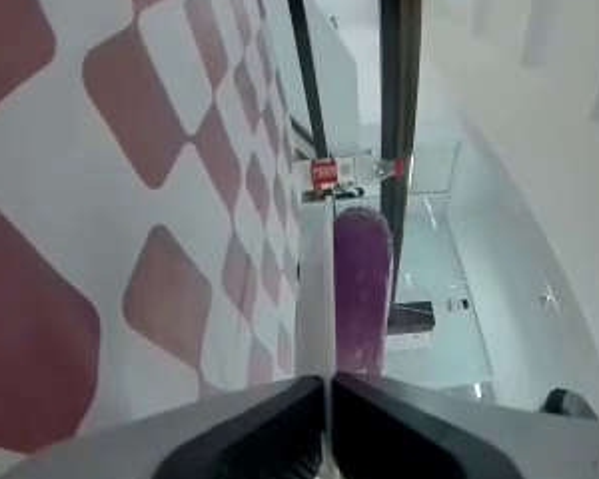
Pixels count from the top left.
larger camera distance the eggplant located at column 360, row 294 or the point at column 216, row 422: the eggplant located at column 360, row 294
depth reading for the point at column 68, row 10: 9.8cm
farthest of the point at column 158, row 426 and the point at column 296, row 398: the point at column 296, row 398
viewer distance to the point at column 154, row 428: 6.9cm
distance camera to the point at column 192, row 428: 7.1cm
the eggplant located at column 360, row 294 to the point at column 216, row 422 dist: 8.2cm
